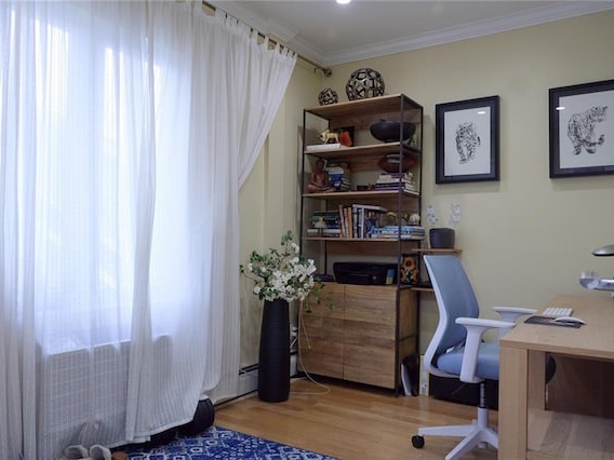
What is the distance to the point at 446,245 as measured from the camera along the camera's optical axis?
3.61 metres

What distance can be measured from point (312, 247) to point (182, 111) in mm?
1775

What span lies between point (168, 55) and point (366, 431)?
2.41 m

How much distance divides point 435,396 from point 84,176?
2680 mm

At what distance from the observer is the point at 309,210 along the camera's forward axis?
4.19 m

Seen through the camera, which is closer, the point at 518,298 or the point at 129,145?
the point at 129,145

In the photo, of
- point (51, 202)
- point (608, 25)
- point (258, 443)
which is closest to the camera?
point (51, 202)

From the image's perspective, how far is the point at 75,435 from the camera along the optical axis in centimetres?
231

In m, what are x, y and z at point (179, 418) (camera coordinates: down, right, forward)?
(1.03, -0.69, 2.69)

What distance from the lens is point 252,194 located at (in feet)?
11.8

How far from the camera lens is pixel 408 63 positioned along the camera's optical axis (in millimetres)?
3978

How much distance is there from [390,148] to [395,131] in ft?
0.42

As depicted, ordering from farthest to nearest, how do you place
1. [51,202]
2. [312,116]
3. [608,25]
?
[312,116] → [608,25] → [51,202]

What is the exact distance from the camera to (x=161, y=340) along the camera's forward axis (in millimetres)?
2710

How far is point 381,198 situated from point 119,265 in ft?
7.26

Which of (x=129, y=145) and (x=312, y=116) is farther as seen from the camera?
(x=312, y=116)

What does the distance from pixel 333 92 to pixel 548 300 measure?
2.23 m

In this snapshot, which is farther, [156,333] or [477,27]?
[477,27]

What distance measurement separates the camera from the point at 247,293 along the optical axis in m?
3.52

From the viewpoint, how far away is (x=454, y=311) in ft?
8.24

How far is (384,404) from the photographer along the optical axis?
3.34 meters

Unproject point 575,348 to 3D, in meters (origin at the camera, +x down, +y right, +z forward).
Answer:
(0.36, 0.81, 1.53)

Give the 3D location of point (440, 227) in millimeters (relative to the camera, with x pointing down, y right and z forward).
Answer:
(-20, 1010, 3798)
